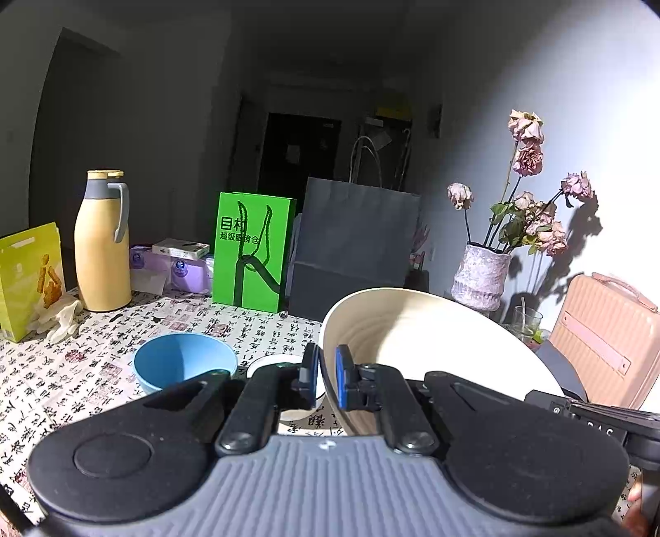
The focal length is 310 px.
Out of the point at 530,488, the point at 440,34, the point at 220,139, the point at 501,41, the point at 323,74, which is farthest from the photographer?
the point at 323,74

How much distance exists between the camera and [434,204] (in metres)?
2.19

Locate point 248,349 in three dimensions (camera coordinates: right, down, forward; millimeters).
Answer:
(-155, 143, 569)

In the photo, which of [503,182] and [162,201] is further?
[162,201]

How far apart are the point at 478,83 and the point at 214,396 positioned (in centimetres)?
204.8

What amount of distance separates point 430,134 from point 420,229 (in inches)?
33.99

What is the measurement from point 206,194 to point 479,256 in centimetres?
289.5

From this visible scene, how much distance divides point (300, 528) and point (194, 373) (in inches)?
18.41

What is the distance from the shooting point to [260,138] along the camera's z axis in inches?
168.37

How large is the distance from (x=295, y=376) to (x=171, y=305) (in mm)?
676

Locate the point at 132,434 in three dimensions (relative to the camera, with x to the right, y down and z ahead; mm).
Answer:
(-44, 35, 51)

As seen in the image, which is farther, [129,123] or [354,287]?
[129,123]

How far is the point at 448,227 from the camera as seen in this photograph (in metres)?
1.88

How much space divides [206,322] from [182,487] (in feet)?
2.11

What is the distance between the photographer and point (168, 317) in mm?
614

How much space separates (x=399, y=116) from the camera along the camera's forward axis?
3.03 metres

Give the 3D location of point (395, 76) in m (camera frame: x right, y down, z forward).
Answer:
(0.855, -2.551, 3.306)

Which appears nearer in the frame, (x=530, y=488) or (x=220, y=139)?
(x=530, y=488)

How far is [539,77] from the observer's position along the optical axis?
85.9cm

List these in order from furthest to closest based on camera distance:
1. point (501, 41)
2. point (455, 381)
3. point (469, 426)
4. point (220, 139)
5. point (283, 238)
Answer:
point (220, 139), point (501, 41), point (283, 238), point (455, 381), point (469, 426)

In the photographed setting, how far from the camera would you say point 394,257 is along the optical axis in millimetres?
669

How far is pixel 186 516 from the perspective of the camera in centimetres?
3.5

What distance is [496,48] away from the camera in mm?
1182
